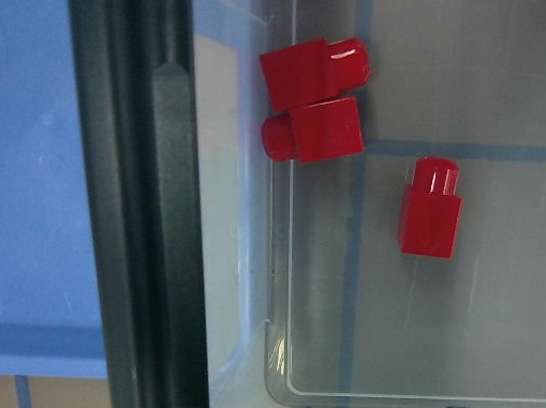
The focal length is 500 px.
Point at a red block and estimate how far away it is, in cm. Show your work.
Location: (430, 206)
Endpoints: (423, 255), (439, 157)
Size in the image = √((439 − 423)² + (255 − 157)²) = 99 px
Physical size ≈ 5.6 cm
Distance from the camera = focal length × physical size / size in the image = 500 × 5.6 / 99 = 28.3 cm
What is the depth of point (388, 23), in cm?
28.5
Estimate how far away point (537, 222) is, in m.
0.319
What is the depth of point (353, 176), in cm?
31.0
